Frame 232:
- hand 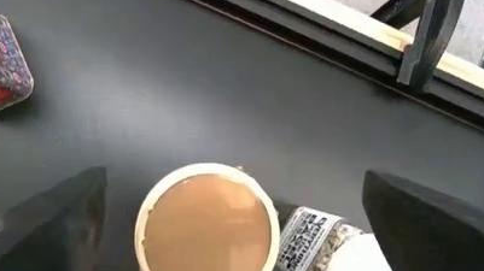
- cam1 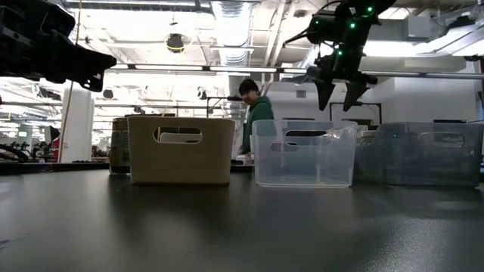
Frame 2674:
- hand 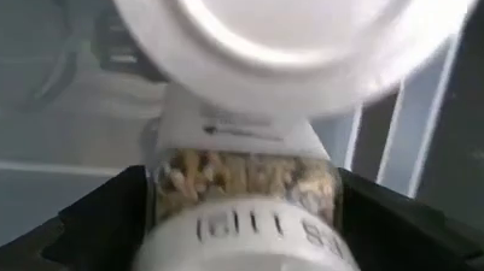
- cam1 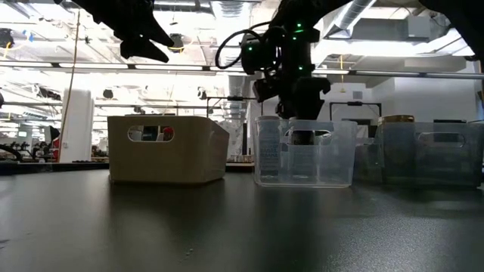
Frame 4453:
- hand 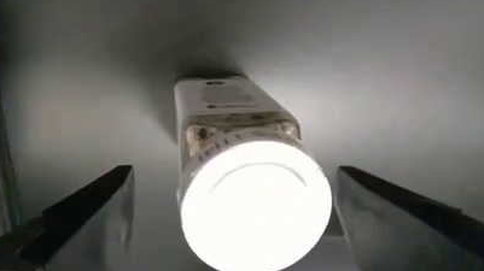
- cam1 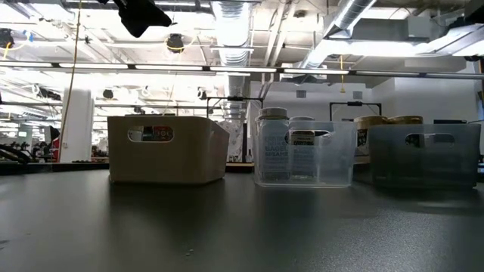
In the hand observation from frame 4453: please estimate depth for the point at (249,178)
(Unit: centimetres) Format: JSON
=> {"answer_cm": 11.6}
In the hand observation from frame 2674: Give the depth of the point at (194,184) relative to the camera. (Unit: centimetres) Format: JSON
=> {"answer_cm": 7.9}
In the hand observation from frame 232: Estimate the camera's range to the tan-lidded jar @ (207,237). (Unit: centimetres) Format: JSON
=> {"answer_cm": 15.7}
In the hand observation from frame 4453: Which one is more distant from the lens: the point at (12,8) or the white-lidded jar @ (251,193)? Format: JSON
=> {"answer": "point at (12,8)"}
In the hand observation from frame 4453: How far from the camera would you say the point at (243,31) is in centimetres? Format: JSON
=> {"answer_cm": 20.6}
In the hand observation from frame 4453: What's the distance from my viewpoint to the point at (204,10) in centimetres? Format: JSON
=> {"answer_cm": 19.8}
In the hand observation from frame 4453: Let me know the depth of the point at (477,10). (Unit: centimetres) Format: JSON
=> {"answer_cm": 22.9}
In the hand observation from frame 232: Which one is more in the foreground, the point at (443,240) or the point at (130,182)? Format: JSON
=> {"answer": "point at (443,240)"}
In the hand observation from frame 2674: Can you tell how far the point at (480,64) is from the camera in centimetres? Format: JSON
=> {"answer_cm": 16.8}
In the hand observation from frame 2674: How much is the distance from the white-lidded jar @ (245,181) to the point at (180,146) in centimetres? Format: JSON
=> {"answer_cm": 1.7}
